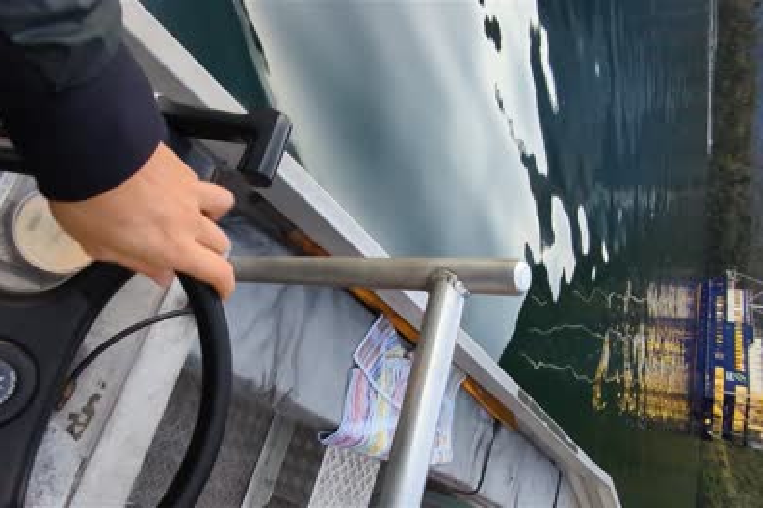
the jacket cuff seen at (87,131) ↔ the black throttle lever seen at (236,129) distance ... 8 inches
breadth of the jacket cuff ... 3 inches
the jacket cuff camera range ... 22 inches
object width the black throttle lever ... 2 inches
